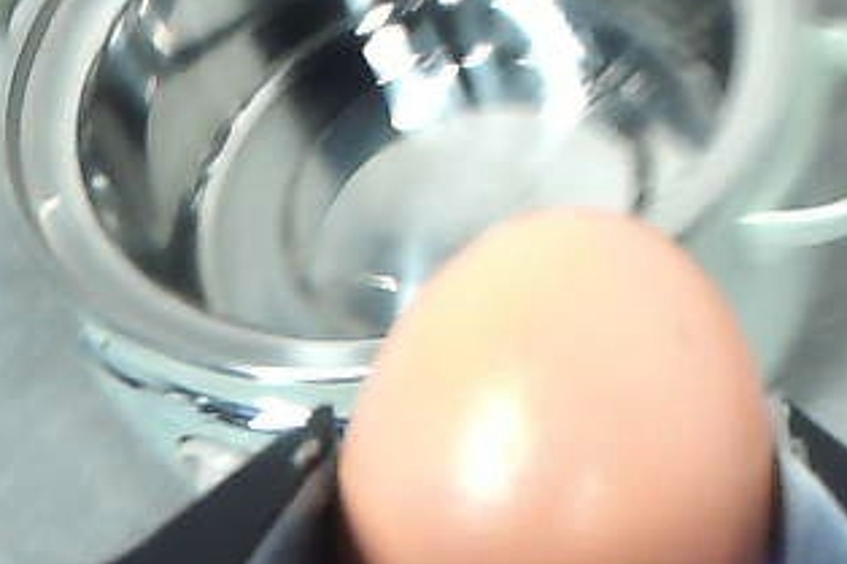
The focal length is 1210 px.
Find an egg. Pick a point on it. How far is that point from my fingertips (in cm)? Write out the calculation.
Where the fingertips would meet: pixel (551, 435), depth ≈ 13.4 cm
Egg: pixel (559, 481), depth ≈ 9.9 cm
Ahead = object depth - fingertip depth = 9.9 - 13.4 = -3.5 cm
Right of the fingertips ≈ 0.1 cm
Down from the fingertips ≈ -0.3 cm
Straight-line distance = √(ahead² + right² + down²) = √((-3.5)² + 0.1² + (-0.3)²) = 3.5 cm
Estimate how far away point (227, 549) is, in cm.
9.5
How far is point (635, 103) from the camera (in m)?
0.440
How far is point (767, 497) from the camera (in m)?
0.115
